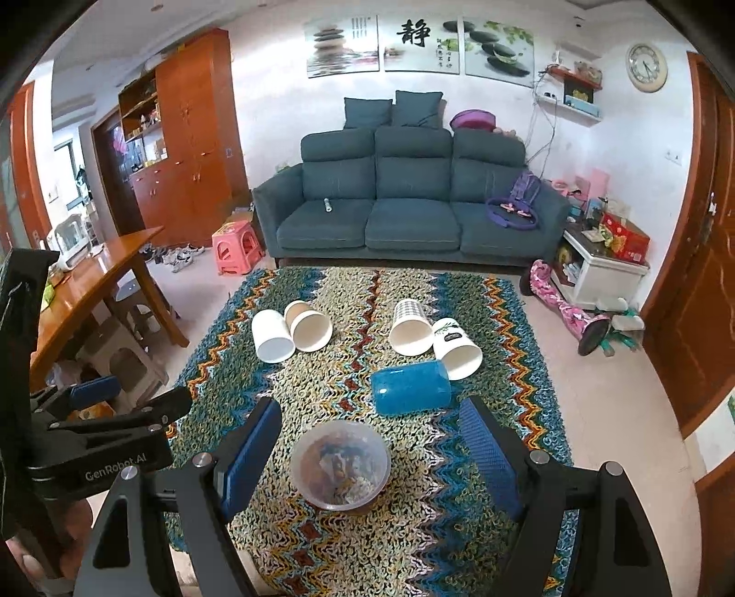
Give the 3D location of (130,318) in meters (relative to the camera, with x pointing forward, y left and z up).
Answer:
(1.335, 1.553, 0.040)

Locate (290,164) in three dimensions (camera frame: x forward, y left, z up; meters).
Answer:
(2.063, 0.693, 1.362)

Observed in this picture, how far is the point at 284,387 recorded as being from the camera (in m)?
0.419

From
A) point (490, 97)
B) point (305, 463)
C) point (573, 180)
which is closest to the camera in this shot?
point (305, 463)

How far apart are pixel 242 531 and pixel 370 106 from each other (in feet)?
7.652

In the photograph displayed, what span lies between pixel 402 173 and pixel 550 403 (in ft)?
6.215

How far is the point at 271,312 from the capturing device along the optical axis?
0.480 meters

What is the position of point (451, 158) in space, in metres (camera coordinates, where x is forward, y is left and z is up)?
(1.738, -0.569, 1.196)

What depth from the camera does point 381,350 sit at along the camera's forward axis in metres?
0.473

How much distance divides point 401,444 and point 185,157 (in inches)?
107.58

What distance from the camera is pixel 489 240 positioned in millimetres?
1469

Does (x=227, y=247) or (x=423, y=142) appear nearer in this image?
(x=423, y=142)

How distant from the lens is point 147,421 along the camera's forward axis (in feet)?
0.337

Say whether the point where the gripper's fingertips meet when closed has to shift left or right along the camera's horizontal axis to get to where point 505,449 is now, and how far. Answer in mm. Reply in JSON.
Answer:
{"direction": "right", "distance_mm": 43}

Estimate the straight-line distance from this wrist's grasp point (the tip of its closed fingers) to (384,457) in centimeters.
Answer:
12.9

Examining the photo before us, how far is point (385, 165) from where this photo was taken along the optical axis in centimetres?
182.2

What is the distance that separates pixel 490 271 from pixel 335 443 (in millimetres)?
1646

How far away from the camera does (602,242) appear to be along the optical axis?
1.305 m

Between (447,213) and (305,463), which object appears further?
(447,213)

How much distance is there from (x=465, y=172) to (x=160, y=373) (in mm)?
2274

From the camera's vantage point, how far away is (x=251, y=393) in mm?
410

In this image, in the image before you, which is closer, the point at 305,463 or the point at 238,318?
the point at 305,463

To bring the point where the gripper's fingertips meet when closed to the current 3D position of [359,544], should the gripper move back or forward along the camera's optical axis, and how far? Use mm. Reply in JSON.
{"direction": "forward", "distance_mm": 116}

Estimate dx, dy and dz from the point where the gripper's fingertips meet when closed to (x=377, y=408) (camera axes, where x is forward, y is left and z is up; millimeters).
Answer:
(226, -6, -72)

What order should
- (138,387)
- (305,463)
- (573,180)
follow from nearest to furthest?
(305,463)
(138,387)
(573,180)

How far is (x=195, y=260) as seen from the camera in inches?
86.88

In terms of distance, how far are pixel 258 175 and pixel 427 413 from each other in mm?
2555
